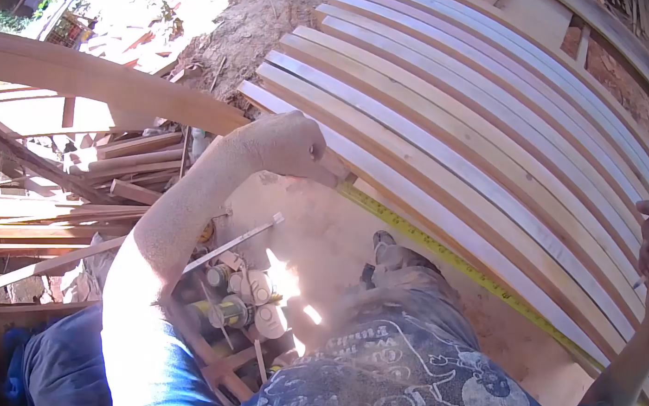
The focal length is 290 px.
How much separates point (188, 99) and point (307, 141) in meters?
1.42

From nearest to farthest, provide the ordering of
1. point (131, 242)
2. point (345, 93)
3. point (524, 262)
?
point (131, 242), point (524, 262), point (345, 93)

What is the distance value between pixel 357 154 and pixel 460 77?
0.895 feet

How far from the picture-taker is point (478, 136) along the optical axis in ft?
1.51

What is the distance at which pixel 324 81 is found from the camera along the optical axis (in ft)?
1.79

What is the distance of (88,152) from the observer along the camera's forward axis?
128.1 centimetres

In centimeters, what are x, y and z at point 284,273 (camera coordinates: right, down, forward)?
(-20.7, 36.4, 144.6)

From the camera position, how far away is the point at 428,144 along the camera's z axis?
48.1 cm

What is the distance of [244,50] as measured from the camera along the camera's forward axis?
1.65m

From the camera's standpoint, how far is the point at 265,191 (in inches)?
60.90

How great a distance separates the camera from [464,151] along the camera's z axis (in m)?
0.46

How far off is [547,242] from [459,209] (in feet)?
0.62

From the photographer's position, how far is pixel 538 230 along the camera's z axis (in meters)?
0.40

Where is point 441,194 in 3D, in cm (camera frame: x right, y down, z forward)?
(20.0, -1.6, 46.0)

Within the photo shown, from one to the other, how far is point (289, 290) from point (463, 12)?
1.38 m

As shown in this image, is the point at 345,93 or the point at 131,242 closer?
the point at 131,242

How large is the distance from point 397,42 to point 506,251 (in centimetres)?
47.0

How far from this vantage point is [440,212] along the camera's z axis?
0.45 m

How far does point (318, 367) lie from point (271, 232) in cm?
132.3

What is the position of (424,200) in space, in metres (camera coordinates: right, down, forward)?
(0.169, -0.005, 0.461)

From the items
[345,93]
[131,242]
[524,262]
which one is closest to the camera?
[131,242]

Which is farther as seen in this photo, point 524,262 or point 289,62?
point 289,62
